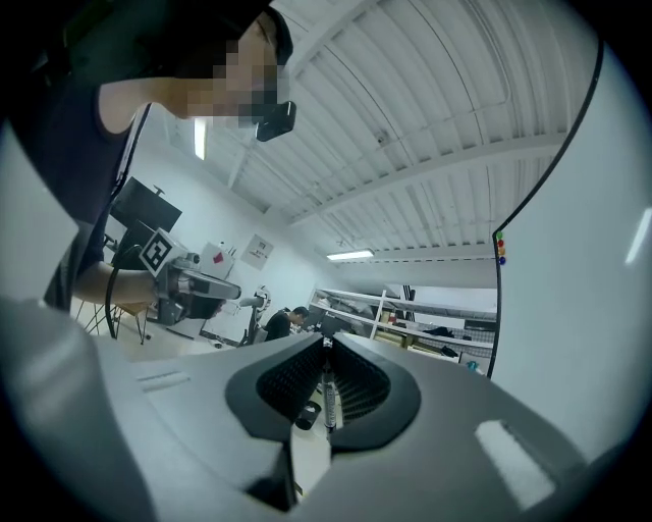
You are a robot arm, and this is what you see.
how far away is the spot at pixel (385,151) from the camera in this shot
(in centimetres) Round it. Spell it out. One hundred thirty-two centimetres.
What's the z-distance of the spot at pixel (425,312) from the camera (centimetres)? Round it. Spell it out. Two hundred twenty-two centimetres.
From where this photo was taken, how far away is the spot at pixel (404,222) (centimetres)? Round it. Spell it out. Two hundred eleven centimetres.
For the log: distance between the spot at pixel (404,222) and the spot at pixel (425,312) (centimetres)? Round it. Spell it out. One hundred forty-seven centimetres.
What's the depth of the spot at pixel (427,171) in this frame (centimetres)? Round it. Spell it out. One hundred sixteen centimetres.
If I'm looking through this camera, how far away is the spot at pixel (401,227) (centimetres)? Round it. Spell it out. Two hundred twenty-three centimetres.
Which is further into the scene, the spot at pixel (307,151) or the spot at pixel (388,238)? The spot at pixel (388,238).
